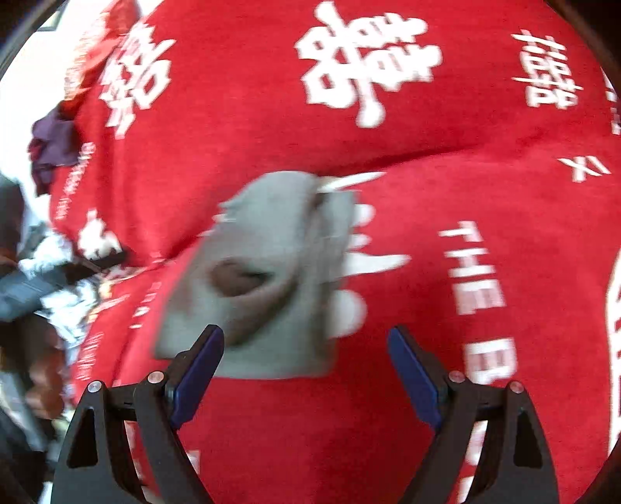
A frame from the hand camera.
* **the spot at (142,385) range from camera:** 6.2cm.
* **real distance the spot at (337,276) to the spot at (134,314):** 53.8cm.
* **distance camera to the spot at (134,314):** 48.0cm.
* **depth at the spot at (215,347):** 10.1cm.
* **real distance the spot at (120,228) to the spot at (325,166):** 56.4cm.
